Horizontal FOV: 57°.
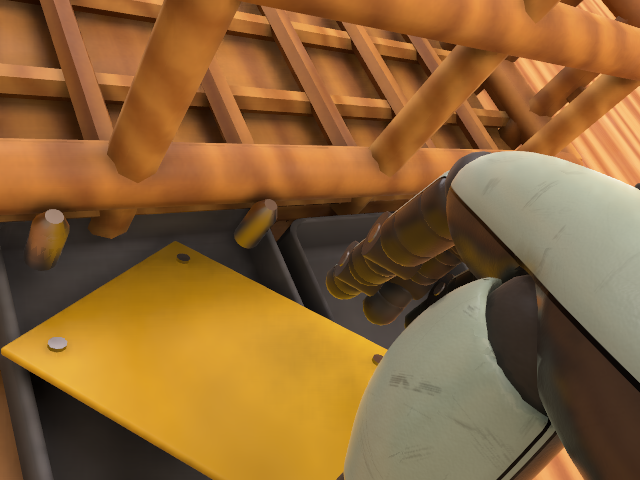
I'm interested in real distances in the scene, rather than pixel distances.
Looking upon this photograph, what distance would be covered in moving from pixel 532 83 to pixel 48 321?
0.575 m

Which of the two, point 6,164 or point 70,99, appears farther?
point 70,99

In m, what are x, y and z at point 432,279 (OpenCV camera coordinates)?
(0.039, 0.014, 0.207)

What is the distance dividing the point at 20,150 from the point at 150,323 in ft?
0.244

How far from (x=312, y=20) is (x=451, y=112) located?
0.188m

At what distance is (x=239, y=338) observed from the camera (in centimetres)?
22.9

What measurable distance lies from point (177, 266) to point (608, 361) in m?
0.211

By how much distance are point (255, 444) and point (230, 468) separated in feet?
0.042

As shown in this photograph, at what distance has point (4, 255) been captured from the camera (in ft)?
0.761

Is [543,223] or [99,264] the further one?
[99,264]

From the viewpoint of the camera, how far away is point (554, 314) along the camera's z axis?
0.078 metres

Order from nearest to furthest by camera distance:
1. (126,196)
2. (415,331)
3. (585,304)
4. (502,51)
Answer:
(585,304) < (415,331) < (126,196) < (502,51)

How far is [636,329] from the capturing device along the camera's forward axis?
6.6 cm

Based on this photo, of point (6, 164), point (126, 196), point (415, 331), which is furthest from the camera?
point (126, 196)

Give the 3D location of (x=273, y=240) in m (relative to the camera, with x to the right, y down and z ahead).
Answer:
(-0.022, 0.000, 0.279)

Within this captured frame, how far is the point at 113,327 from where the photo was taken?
0.693ft

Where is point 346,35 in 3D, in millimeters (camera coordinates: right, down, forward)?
(18, -139, 402)

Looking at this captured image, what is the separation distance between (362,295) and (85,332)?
0.159 m

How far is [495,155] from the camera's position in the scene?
126mm

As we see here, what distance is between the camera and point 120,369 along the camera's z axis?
0.196m

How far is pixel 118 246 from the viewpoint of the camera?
26.1 centimetres

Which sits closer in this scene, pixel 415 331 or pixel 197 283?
pixel 415 331

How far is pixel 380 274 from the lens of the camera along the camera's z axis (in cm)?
18.5
